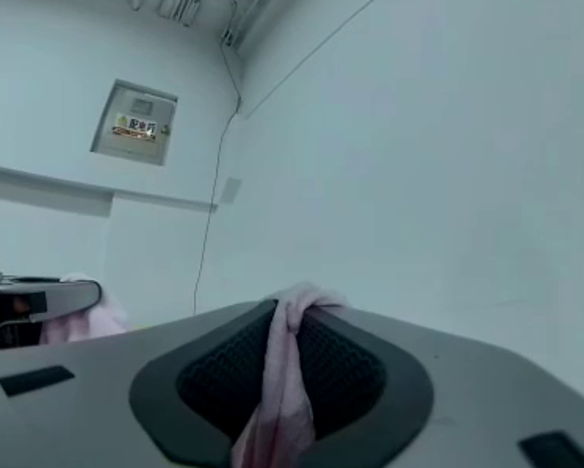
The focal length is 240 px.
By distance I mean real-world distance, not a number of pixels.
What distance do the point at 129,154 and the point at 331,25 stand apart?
4.430 feet

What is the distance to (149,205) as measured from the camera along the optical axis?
127.6 cm

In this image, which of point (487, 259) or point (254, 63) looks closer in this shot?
point (487, 259)

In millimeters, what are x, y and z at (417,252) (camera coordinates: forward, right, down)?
(596, 331, 59)

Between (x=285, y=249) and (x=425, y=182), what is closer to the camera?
(x=425, y=182)

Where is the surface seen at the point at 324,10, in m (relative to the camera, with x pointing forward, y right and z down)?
(0.877, 0.176, -1.144)

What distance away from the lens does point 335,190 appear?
2.744 ft

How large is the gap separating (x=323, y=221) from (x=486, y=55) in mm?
737

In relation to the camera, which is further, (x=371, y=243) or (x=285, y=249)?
(x=285, y=249)

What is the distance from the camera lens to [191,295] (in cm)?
138.4

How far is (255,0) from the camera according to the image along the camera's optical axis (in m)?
1.233

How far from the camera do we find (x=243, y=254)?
1382 mm

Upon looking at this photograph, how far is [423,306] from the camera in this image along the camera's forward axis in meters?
0.574

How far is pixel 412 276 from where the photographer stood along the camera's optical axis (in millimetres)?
604

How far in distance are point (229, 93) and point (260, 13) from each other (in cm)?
72.4

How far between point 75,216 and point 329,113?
148.9 cm

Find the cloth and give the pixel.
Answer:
[277, 404]

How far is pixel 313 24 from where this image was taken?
0.946 metres
